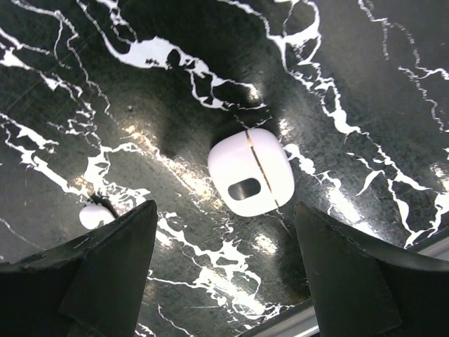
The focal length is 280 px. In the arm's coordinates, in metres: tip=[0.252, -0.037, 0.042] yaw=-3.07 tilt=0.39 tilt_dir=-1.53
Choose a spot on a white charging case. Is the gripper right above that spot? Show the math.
White charging case: at (250, 168)
Spot straight below the gripper: (223, 195)
Gap right in the image ≈ 0.015 m
Gap up in the image ≈ 0.017 m
Image right, in the arm's axes = (cos(yaw), sin(yaw)) = (cos(-3.07), sin(-3.07)) = (-0.997, -0.072)
Image up, in the arm's axes = (-sin(yaw), cos(yaw)) = (0.072, -0.997)
Move = gap right * image right + gap up * image up = 0.015 * (-0.997, -0.072) + 0.017 * (0.072, -0.997) = (-0.014, -0.018) m
Goal = tip + move = (0.252, -0.037) + (-0.014, -0.018) = (0.238, -0.055) m
Length of the move = sqrt((-0.014)^2 + (-0.018)^2) = 0.023 m
Lined up (within 0.02 m)? 0.023 >= 0.02, so no
